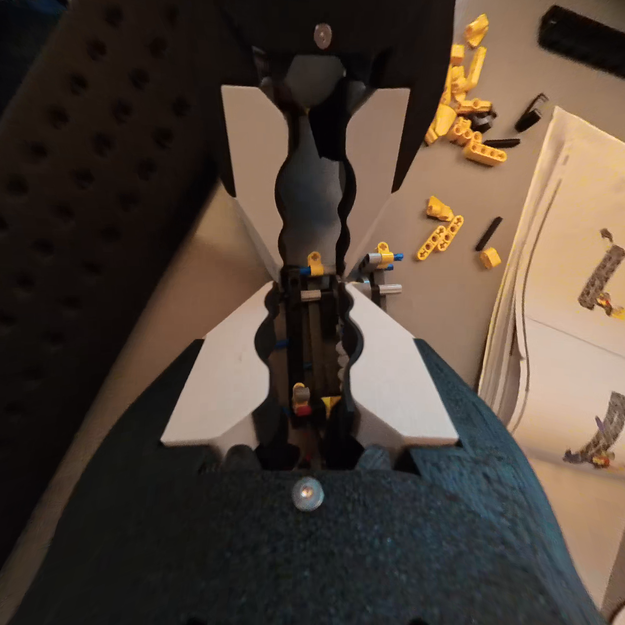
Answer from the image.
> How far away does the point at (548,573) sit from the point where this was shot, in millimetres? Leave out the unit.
43
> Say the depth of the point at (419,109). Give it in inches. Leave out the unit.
4.2
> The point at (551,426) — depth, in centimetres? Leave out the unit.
18.0
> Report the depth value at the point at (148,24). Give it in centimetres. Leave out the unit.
14.3
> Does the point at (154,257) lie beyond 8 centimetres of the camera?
Yep.
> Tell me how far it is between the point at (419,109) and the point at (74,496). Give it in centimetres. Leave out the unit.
16.0
